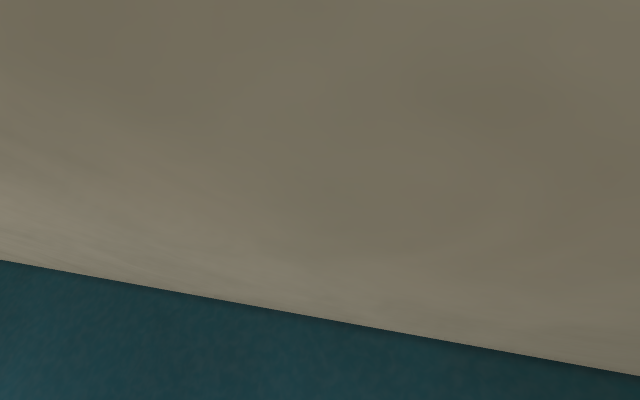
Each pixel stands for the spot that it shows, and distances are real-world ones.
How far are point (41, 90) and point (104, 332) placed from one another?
1680 mm

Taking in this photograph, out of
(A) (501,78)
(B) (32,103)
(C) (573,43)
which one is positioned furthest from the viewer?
(B) (32,103)

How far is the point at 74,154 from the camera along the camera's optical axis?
39.9 centimetres

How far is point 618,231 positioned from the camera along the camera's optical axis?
0.963ft

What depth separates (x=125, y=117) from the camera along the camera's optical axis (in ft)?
0.99

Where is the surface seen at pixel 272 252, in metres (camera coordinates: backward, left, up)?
(-0.594, 0.097, -0.107)

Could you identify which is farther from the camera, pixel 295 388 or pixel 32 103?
pixel 295 388

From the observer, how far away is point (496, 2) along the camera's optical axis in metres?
0.15

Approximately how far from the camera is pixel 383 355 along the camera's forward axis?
1.11 m

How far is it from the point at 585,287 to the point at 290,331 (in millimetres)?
1071

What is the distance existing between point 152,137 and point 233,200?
13.4 centimetres

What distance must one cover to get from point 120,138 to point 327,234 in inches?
11.73

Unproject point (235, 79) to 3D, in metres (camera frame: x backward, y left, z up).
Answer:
(-0.228, 0.066, 0.095)

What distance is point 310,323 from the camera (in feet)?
4.10

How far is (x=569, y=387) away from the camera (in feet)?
3.04

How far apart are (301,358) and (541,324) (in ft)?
2.85

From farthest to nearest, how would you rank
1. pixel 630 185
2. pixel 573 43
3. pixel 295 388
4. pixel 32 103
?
pixel 295 388
pixel 32 103
pixel 630 185
pixel 573 43

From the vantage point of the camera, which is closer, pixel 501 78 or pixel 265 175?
pixel 501 78

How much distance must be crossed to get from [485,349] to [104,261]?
4.848 ft

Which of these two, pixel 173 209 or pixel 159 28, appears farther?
pixel 173 209

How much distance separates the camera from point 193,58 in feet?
0.72

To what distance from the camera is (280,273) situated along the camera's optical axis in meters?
0.73

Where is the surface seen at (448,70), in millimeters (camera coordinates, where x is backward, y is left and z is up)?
(-186, -82, 83)
